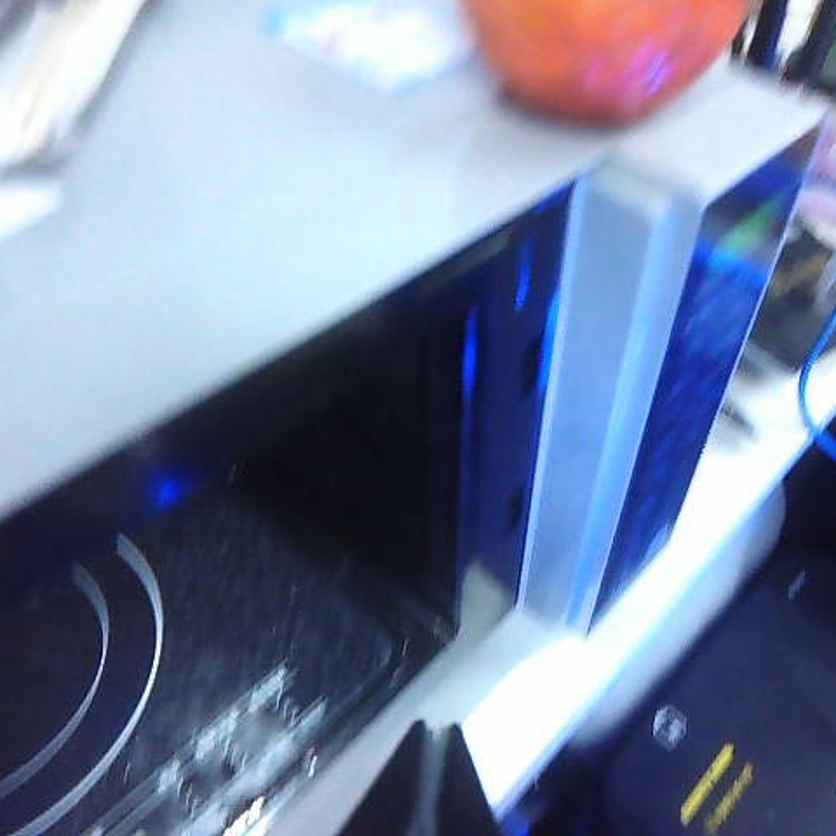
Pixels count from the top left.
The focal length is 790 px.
**L/R offset to the orange at (600,49) from the tips?**
2.8 cm to the right.

**How far ahead, along the approach direction, is the orange at (600,49) from the gripper fingers?**
13.7 cm.

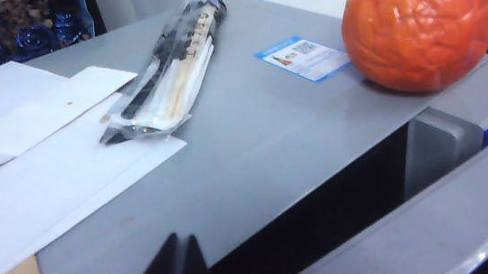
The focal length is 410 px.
**L/R offset to the orange from the tips?**
10.2 cm to the right.

**How far ahead, along the approach direction, is the small blue card from the gripper fingers?**
20.0 cm.

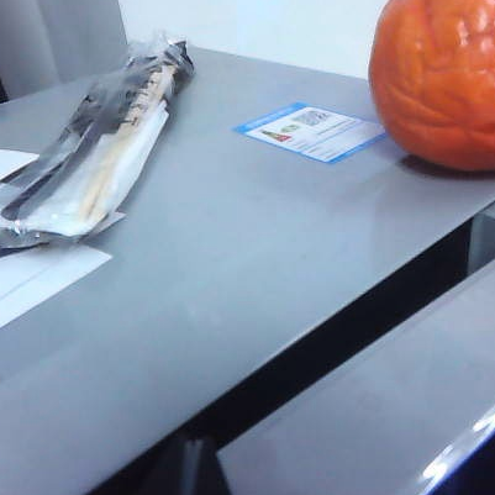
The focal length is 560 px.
**L/R offset to the blue-and-white sticker from the tips?**
3.6 cm to the right.

**How far ahead, along the approach direction, is the blue-and-white sticker from the gripper fingers?**
17.7 cm.

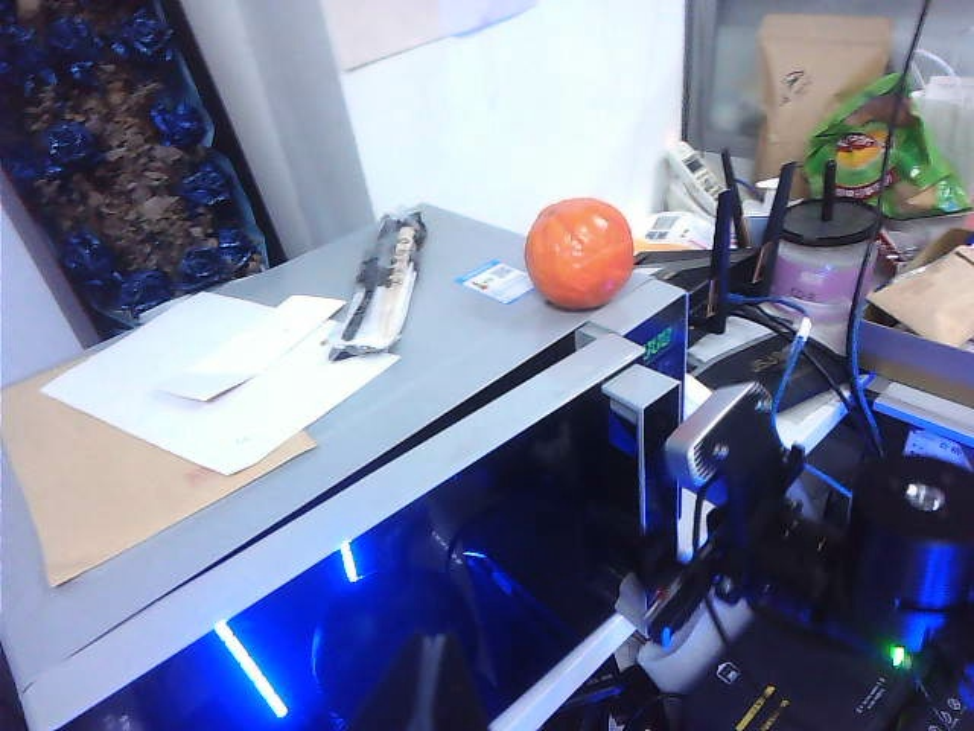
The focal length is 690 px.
**L/R offset to the orange from the tips?**
5.7 cm to the right.

**How far ahead, along the approach direction, is the orange from the gripper fingers?**
36.5 cm.

